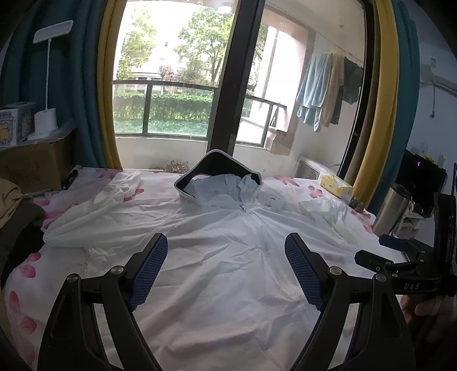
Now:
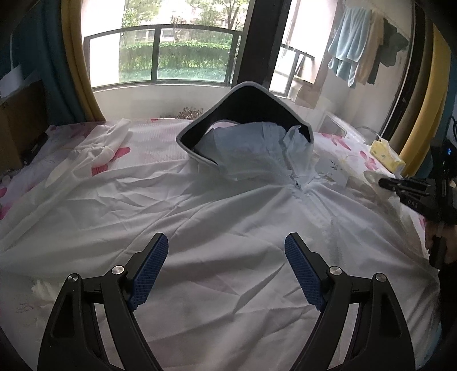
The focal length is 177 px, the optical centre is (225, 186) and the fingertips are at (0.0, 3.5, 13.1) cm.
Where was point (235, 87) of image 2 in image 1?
[207, 152]
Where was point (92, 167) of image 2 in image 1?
[124, 197]
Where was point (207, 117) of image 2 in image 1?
[191, 172]
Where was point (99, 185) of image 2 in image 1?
[129, 207]
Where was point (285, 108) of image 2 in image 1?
[240, 165]
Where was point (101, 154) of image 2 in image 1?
[128, 190]
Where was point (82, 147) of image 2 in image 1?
[113, 185]
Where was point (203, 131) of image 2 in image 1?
[188, 180]
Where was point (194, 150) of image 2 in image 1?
[183, 191]
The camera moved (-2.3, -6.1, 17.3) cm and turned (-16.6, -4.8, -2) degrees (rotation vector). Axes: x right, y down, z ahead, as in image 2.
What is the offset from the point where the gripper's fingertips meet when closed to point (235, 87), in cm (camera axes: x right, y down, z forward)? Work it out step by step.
Same point in image 1: (207, 152)
Lens distortion: too large to triangulate
Depth by eye: about 22.8 cm
Right of the camera: about 1.4 cm
Down from the camera: about -14.5 cm
From the fingertips = (right, down, depth) - fingertips = (1.4, -14.5, 22.8) - (0.0, 3.5, 13.1) = (1.4, -18.0, 9.7) cm
If I closed now, would that point be between the fingertips? no
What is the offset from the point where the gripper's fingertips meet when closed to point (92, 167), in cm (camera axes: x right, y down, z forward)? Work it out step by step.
Same point in image 1: (124, 197)
Lens distortion: too large to triangulate
Depth by eye: about 18.6 cm
Right of the camera: about -18.0 cm
Down from the camera: about -2.6 cm
From the fingertips = (right, down, depth) - fingertips = (-18.0, -2.6, 18.6) - (0.0, 3.5, 13.1) = (-18.0, -6.1, 5.5) cm
If I closed now, would that point be between the fingertips? no
